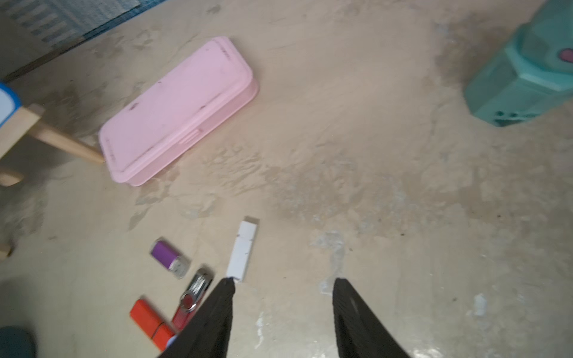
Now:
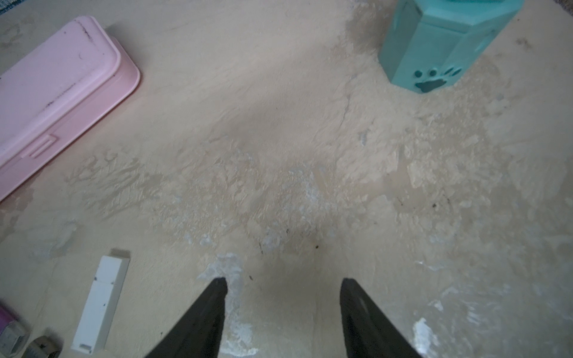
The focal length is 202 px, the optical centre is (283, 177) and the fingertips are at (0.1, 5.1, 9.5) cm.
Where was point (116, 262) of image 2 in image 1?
[252, 226]
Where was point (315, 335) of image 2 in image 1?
[398, 295]
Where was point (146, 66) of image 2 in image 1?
[261, 78]
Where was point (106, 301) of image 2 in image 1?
[247, 251]
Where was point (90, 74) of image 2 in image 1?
[231, 86]
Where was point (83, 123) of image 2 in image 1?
[217, 121]
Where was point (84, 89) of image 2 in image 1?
[226, 97]
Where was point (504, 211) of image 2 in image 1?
[557, 227]
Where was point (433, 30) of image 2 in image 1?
[524, 88]
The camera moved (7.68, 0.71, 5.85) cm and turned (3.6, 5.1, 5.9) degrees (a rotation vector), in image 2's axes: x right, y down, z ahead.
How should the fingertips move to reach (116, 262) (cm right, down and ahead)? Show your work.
In image 1: (252, 226)
Lens distortion: small
Without the rotation = (252, 226) rotated by (-3.6, -5.1, -5.9) degrees = (239, 245)
Disparity in x = 239 - 116 = 123 px
Pixels from centre = 239 - 283 = -44 px
Depth = (focal length * move right - pixels from centre * move ahead) / disparity = (202 * 7.68 - (-44) * 5.85) / 123 = (1551.36 - (-257.4)) / 123 = 1808.76 / 123 = 14.7 cm
Right of the camera ≈ -12.2 cm
Down from the camera ≈ 5.8 cm
Offset = (right, down, depth) - fingertips = (-12.2, 5.8, 14.7) - (0.1, 5.1, 9.5) = (-12.3, 0.7, 5.2) cm
Between the fingers? no
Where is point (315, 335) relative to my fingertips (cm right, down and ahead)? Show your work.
In image 1: (398, 295)
Lens distortion: small
Without the rotation = (398, 295) rotated by (-3.6, -5.1, -5.9) degrees = (391, 295)
Disparity in x = 391 - 315 = 76 px
Pixels from centre = 391 - 283 = 108 px
Depth = (focal length * move right - pixels from centre * move ahead) / disparity = (202 * 7.68 - 108 * 5.85) / 76 = (1551.36 - 631.8) / 76 = 919.56 / 76 = 12.1 cm
Right of the camera ≈ 2.0 cm
Down from the camera ≈ 8.9 cm
Offset = (right, down, depth) - fingertips = (2.0, 8.9, 12.1) - (0.1, 5.1, 9.5) = (1.9, 3.8, 2.6) cm
Between the fingers? no
